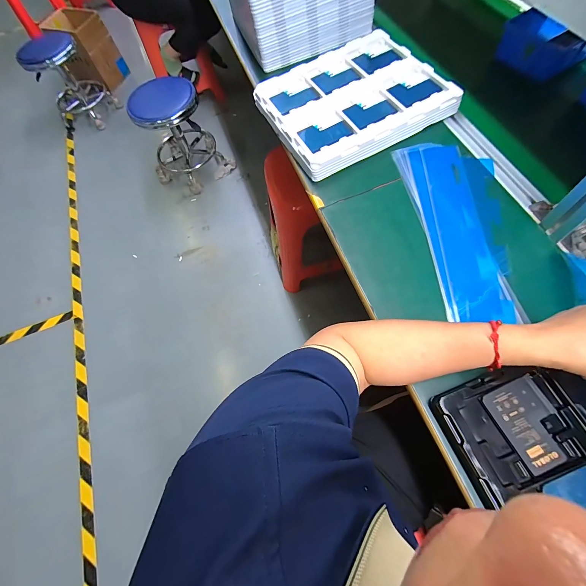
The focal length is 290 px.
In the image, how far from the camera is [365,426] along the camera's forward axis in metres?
0.51

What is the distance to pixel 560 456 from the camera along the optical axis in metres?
0.32

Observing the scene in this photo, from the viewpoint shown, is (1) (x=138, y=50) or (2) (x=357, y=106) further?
(1) (x=138, y=50)

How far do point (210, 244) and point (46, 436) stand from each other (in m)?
1.33

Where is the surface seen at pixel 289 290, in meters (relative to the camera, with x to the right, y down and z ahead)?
(-0.015, -0.012, 1.243)

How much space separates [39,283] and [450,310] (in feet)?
7.45

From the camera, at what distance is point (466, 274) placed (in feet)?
1.42

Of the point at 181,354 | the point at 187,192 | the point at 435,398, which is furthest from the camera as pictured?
the point at 187,192

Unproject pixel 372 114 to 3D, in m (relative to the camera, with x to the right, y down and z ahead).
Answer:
(0.154, -0.344, 0.558)

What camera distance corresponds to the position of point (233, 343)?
127.0 centimetres

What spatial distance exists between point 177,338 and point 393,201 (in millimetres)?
1075

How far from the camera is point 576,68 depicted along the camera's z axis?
59.2 centimetres

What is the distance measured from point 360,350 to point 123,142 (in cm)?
197.2

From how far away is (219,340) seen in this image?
4.173 feet

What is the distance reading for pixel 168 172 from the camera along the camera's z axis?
1.55m

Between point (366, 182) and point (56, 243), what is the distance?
208.6 cm

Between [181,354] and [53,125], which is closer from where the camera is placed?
[181,354]

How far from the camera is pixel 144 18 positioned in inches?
54.37

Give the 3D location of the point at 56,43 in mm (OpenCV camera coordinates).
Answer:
(-1249, -1319, 1533)

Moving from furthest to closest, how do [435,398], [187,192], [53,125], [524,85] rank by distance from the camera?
[53,125] → [187,192] → [524,85] → [435,398]

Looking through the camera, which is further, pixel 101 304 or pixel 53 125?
pixel 53 125

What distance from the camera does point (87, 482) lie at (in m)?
1.05

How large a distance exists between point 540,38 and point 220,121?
1551mm
